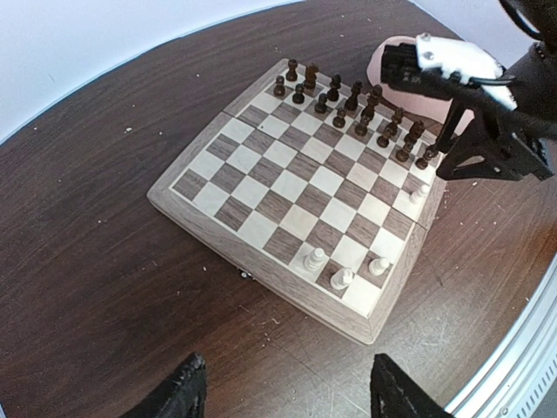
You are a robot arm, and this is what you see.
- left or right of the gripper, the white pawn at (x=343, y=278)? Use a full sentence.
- Relative to my fingers, the white pawn at (x=343, y=278) is on my right.
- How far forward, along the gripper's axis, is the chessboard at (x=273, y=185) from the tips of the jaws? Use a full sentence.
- In the gripper's forward direction, the gap from the tips to the chessboard at (x=273, y=185) measures 23.9 cm.
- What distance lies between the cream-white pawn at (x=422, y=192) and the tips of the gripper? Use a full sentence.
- The distance separating the cream-white pawn at (x=422, y=192) from the fingertips is 28.3 cm.
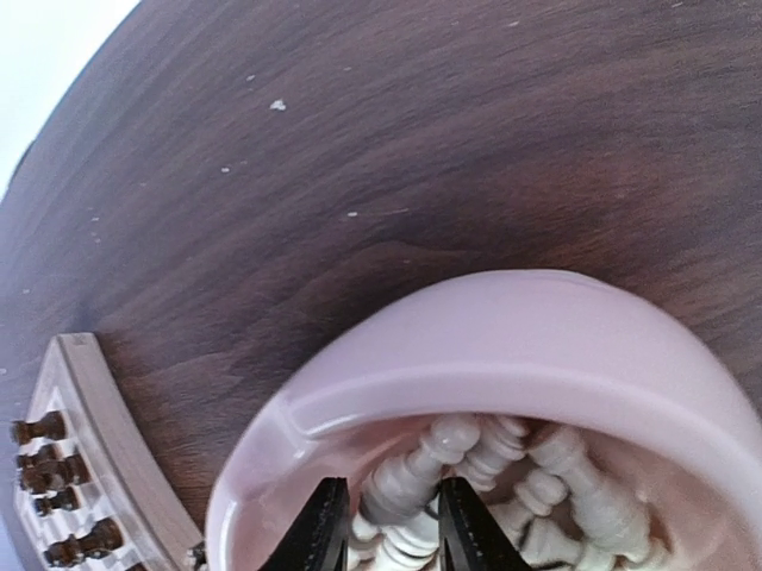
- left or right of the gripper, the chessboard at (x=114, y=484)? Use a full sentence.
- Relative to my fingers, the chessboard at (x=114, y=484) is on my left.
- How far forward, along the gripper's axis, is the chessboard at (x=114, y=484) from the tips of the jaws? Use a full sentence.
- In the gripper's forward direction, the gap from the tips to the chessboard at (x=114, y=484) measures 2.8 cm.
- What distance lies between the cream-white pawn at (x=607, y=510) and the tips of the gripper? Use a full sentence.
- The distance separating the cream-white pawn at (x=607, y=510) from the fingertips is 5.3 cm.
